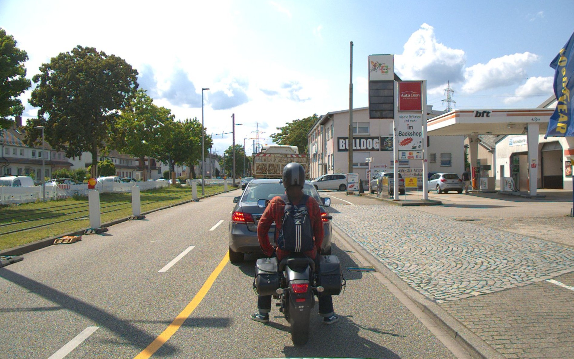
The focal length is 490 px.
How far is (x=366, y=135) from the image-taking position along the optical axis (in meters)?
49.7

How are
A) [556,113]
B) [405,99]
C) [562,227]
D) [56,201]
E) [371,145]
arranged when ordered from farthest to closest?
[371,145] > [56,201] > [405,99] > [556,113] > [562,227]

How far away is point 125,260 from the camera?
30.4 feet

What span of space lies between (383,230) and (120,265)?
727 centimetres

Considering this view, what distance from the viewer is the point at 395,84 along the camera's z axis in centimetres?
2555

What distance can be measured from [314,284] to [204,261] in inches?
194

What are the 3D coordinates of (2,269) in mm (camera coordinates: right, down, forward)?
(-5139, 1548, 8868)

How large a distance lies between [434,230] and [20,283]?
9673mm

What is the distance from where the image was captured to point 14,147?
6259 centimetres

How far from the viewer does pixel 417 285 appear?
6.91 meters

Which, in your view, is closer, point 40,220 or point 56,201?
point 40,220

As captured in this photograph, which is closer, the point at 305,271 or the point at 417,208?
the point at 305,271

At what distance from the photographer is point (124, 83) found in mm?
41834

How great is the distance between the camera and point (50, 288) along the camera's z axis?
273 inches

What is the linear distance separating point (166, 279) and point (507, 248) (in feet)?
21.3

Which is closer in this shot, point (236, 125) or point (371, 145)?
point (371, 145)

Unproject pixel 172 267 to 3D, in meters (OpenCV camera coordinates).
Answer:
(-1.96, 1.43, 8.36)

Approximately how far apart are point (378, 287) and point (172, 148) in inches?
2738

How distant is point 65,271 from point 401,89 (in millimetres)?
20723

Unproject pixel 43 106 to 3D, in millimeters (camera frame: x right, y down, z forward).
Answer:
(-19455, -5568, 39144)

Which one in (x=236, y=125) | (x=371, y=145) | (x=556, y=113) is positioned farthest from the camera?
(x=236, y=125)

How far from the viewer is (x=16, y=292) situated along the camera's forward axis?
6818mm

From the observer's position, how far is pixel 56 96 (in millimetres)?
40270
